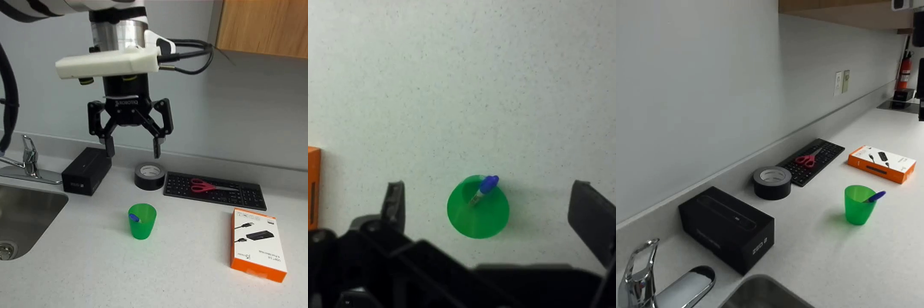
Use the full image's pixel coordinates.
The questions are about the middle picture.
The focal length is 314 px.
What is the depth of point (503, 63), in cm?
43.5
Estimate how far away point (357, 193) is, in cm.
51.6
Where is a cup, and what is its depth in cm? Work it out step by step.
Pixel: (476, 220)
Endpoints: (465, 178), (489, 237)
Apparent span = sqrt((489 - 465)^2 + (237 - 178)^2) = 64 px
Physical span ≈ 8.2 cm
Depth = focal length * physical span / apparent span = 314 * 8.2 / 64 = 40.2 cm
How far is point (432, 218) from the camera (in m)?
0.500
